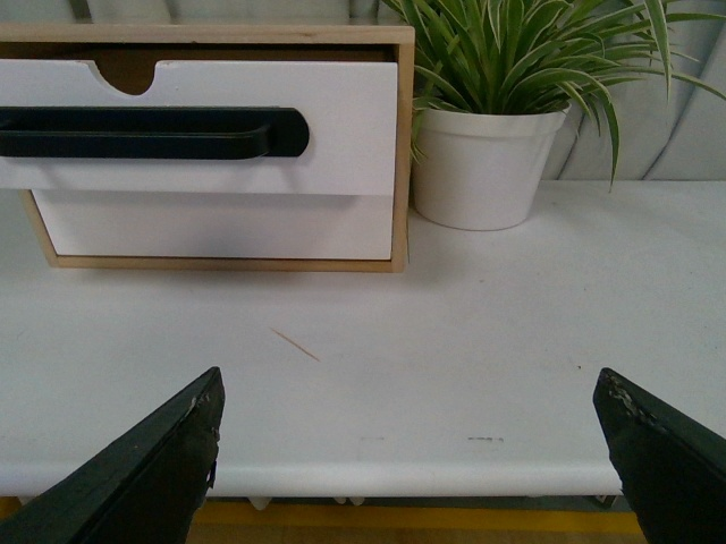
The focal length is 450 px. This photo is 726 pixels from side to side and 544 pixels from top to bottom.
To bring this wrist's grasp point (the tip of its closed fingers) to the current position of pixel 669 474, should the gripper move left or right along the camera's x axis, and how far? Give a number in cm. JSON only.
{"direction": "right", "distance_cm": 4.6}

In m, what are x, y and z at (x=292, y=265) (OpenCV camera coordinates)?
(-0.069, -0.011, 0.437)

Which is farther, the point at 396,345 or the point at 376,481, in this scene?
the point at 396,345

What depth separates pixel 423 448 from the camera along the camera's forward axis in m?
0.268

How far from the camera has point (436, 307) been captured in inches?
15.31

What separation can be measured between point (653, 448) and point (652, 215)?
22.10 inches

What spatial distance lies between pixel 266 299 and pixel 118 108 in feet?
0.614

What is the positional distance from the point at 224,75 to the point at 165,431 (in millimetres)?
254

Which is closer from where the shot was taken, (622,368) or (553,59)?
(622,368)

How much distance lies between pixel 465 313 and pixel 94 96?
1.029ft

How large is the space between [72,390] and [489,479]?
28.3 cm

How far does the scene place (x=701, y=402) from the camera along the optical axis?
29.6 centimetres

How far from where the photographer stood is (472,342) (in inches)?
13.81

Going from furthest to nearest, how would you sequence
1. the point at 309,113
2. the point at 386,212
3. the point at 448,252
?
1. the point at 448,252
2. the point at 386,212
3. the point at 309,113

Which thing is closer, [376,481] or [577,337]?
[376,481]

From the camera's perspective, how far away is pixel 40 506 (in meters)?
0.062

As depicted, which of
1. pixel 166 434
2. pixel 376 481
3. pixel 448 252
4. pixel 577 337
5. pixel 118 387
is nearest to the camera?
pixel 166 434

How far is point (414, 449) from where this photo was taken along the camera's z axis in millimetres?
268

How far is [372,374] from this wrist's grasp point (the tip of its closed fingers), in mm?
226

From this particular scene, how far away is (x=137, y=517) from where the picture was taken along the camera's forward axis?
69mm

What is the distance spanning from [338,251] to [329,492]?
224 mm

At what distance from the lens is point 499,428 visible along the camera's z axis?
0.915 feet

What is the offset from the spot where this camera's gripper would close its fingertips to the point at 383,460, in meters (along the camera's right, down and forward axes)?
(0.004, 0.084, 0.161)

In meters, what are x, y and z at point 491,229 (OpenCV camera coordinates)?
(0.146, -0.055, 0.515)

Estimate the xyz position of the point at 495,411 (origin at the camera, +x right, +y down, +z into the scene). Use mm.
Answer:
(85, 87, 291)

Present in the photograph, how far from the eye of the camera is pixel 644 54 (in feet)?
1.486

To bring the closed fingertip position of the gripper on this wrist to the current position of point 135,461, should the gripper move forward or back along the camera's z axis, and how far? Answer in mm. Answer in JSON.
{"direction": "back", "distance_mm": 31}
